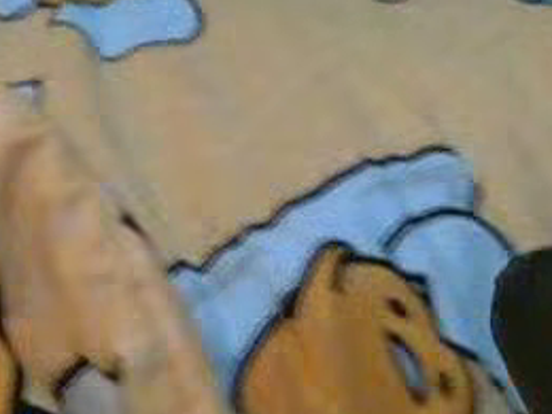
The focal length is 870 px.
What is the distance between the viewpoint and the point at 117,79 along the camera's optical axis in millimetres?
546

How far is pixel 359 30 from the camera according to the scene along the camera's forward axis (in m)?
0.60

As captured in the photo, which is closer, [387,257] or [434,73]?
[387,257]

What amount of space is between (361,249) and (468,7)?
0.28 meters

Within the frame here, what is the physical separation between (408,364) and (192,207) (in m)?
0.13

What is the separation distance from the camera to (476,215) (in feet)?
1.55

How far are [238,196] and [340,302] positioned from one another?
3.19 inches

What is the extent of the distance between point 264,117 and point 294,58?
0.264 ft

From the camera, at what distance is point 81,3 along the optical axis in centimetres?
65.9

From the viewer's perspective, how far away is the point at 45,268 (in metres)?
0.31

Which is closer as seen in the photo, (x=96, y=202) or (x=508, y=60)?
(x=96, y=202)

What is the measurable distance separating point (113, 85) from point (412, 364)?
10.19 inches

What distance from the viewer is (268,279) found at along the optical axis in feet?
1.30

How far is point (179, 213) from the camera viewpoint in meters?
0.43

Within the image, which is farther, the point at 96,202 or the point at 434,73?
the point at 434,73

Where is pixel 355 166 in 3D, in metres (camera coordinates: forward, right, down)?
(0.471, 0.042, -0.021)

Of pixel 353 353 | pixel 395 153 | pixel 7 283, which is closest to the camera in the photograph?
pixel 7 283

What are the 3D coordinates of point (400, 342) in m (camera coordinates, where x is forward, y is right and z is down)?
(0.401, 0.055, 0.062)

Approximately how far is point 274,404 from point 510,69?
305mm

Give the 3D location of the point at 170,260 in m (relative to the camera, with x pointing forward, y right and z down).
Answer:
(0.397, -0.048, 0.025)

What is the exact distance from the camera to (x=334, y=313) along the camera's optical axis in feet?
1.29

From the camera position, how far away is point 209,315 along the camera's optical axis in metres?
0.38

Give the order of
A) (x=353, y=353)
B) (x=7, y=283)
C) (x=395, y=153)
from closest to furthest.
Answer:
(x=7, y=283)
(x=353, y=353)
(x=395, y=153)
